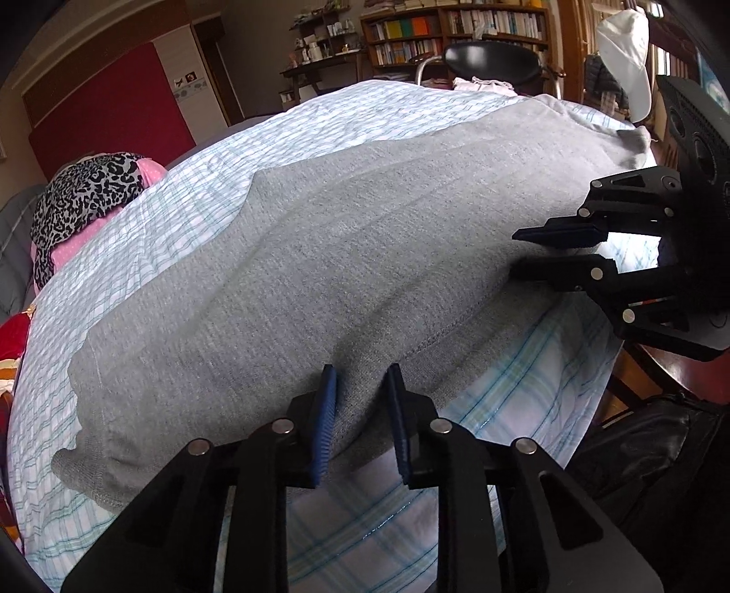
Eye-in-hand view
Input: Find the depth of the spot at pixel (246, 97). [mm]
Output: 3618 mm
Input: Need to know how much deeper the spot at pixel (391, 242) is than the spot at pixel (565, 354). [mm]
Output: 51 mm
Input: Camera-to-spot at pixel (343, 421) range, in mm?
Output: 104 mm
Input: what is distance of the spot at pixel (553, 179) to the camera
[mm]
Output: 185 mm
